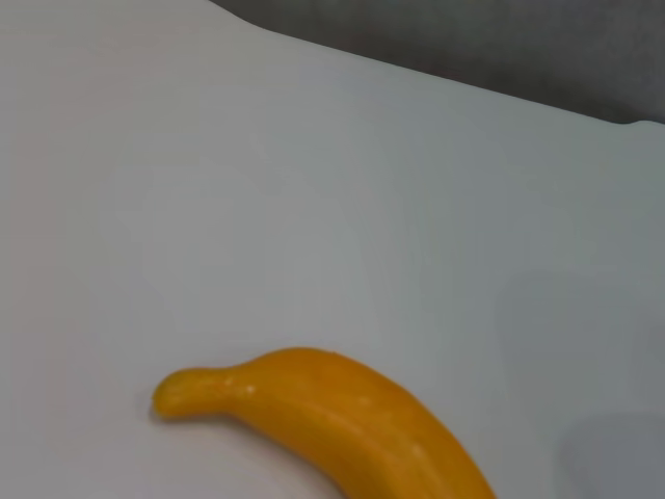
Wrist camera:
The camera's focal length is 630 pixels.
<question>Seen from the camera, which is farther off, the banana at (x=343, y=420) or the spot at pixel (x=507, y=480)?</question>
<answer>The spot at pixel (x=507, y=480)</answer>
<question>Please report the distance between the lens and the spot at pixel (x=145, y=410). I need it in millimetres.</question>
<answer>229 mm</answer>
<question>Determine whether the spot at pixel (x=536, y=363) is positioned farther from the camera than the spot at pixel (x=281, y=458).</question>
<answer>Yes</answer>
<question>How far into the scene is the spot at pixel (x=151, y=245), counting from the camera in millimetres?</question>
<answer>280 mm</answer>
